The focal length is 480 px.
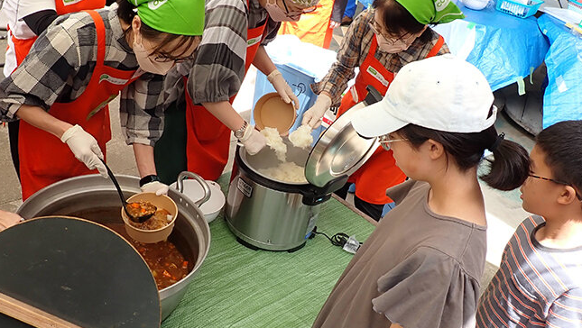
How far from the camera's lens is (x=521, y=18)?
4402mm

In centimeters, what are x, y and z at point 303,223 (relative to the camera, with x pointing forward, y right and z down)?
(168, 4, 21)

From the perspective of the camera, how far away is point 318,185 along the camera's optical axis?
156cm

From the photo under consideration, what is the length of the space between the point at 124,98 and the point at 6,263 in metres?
0.92

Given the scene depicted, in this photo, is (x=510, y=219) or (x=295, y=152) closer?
(x=295, y=152)

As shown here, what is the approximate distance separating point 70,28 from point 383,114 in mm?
958

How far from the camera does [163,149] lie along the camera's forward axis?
2228 millimetres

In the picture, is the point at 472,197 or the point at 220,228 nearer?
the point at 472,197

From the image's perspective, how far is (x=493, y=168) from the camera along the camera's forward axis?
47.5 inches

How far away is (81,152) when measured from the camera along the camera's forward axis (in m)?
1.46

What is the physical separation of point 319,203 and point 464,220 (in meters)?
0.58

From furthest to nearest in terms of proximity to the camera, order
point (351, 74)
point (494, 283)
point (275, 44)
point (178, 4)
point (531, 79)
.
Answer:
point (531, 79)
point (275, 44)
point (351, 74)
point (494, 283)
point (178, 4)

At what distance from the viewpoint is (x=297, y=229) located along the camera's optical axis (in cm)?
168

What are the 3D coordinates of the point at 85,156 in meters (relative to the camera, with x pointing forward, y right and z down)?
(1.47, -0.64, -0.02)

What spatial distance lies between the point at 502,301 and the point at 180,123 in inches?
57.3

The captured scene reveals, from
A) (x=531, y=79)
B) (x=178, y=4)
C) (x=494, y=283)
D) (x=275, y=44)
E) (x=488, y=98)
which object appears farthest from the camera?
(x=531, y=79)

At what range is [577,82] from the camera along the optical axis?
4054mm

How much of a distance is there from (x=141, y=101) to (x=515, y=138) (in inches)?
169

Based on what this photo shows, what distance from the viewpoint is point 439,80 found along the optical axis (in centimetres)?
105

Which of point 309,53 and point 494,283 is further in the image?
point 309,53

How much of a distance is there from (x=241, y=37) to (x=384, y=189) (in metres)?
1.04

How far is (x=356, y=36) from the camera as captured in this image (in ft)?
7.71

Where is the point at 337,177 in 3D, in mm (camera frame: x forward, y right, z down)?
(1564, 146, 44)
